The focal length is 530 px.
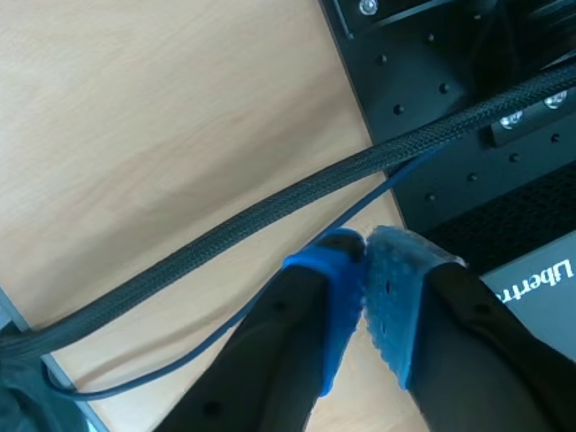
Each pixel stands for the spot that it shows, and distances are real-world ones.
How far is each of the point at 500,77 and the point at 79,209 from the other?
259mm

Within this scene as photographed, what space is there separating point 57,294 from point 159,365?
8.0 cm

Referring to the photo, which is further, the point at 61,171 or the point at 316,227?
the point at 316,227

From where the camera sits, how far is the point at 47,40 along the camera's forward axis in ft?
0.94

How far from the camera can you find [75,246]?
32.1 cm

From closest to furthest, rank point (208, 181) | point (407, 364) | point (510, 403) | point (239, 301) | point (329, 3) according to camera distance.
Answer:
point (510, 403) → point (407, 364) → point (329, 3) → point (208, 181) → point (239, 301)

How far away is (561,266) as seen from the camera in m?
0.28

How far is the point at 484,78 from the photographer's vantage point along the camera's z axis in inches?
12.31

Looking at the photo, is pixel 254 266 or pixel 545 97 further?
pixel 254 266

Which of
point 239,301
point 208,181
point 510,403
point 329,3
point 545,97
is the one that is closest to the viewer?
point 510,403

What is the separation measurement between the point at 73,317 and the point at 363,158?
0.623 ft

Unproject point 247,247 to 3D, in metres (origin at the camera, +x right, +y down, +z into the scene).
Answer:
(-0.025, 0.020, 0.337)

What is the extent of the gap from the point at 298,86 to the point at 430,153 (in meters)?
0.09

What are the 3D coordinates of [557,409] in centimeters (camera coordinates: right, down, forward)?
(3.4, 2.5, 6.5)

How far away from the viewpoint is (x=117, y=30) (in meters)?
0.29

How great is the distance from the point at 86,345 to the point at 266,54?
0.702ft

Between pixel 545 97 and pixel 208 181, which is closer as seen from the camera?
pixel 545 97

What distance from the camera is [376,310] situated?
4.80 inches

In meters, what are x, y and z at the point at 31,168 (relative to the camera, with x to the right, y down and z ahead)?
(-0.144, -0.027, 0.304)

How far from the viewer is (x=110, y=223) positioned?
0.32 meters

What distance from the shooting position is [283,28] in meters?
0.30

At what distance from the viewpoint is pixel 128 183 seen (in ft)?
1.03

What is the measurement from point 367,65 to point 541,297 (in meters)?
0.17
